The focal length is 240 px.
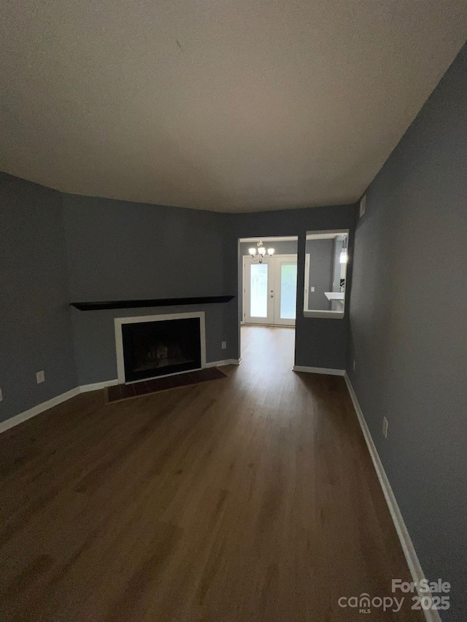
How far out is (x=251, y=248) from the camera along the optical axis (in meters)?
6.76

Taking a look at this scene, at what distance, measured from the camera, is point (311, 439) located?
224 cm

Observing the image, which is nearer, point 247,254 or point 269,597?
point 269,597

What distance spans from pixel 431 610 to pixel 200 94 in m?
2.61

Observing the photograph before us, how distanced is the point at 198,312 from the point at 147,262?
104 centimetres

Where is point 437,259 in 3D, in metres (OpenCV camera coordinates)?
(0.94, -0.24, 1.12)

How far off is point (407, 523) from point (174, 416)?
2059 mm

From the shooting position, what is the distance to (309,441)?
2213 millimetres

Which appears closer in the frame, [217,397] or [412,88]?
[412,88]

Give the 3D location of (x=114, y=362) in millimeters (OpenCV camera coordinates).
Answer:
(-1636, 715, 3359)

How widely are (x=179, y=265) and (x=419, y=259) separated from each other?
2.96m

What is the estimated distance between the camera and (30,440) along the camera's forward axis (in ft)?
7.34

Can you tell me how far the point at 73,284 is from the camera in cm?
304

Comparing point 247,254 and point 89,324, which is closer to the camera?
point 89,324

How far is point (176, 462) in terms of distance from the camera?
197 centimetres

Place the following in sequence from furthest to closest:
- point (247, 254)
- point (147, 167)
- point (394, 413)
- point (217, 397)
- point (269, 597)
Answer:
point (247, 254), point (217, 397), point (147, 167), point (394, 413), point (269, 597)

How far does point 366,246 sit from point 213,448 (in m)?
2.46

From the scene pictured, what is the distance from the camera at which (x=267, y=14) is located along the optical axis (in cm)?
86

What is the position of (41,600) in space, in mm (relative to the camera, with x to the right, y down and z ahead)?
(-883, 1330, 1118)

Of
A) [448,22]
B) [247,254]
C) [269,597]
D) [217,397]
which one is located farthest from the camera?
[247,254]

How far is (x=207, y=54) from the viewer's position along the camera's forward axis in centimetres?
103

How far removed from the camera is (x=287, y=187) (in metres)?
2.65

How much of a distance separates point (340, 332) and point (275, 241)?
4.09 m
